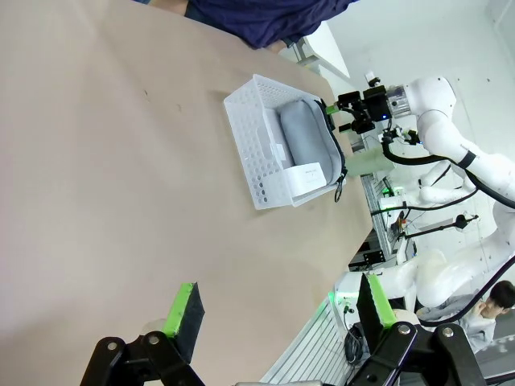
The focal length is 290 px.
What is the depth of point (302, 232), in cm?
58.5
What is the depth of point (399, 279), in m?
0.839
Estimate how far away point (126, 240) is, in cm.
27.8
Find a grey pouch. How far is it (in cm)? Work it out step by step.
Position in the image: (306, 125)
Opposite edges: (294, 159), (337, 142)
Apparent size = √((337 − 294)² + (159 − 142)²) = 46 px
Actual size ≈ 9.7 cm
Depth = focal length × actual size / apparent size = 290 × 9.7 / 46 = 61.2 cm
